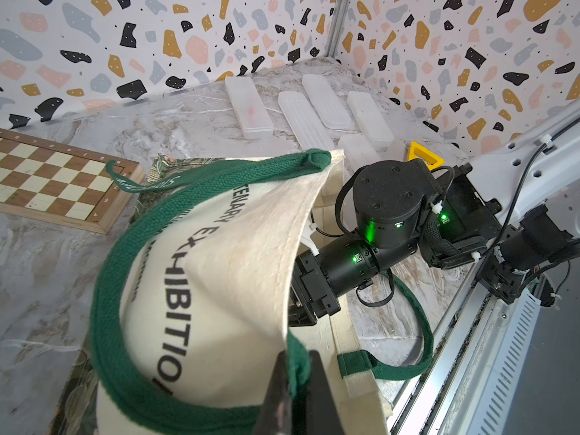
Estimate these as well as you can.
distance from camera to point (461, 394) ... 0.333 metres
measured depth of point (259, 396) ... 0.090 metres
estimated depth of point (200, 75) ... 0.659 metres
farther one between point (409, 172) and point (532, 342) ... Point (532, 342)
